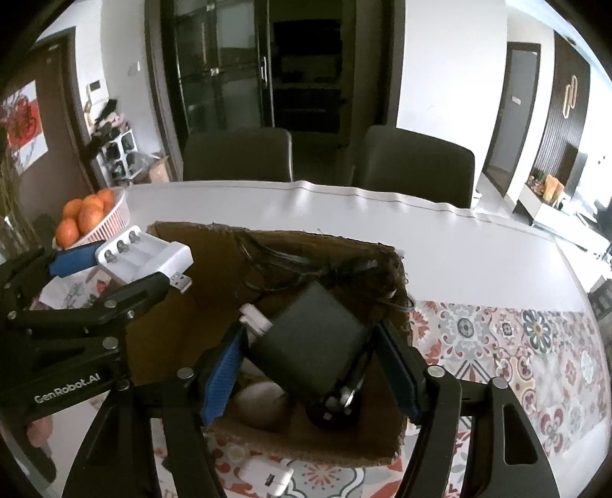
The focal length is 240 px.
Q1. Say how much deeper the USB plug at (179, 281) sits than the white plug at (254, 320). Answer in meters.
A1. ~0.026 m

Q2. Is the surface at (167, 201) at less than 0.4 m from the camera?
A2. no

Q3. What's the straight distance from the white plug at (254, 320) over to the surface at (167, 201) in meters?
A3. ~0.564 m

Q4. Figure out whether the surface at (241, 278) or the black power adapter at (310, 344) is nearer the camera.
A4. the black power adapter at (310, 344)

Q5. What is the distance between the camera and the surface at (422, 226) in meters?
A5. ~0.429 m

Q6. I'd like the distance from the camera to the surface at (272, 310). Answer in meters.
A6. ~0.258 m

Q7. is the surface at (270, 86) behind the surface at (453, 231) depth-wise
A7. yes

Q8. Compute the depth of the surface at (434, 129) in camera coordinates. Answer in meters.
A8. ~0.999 m

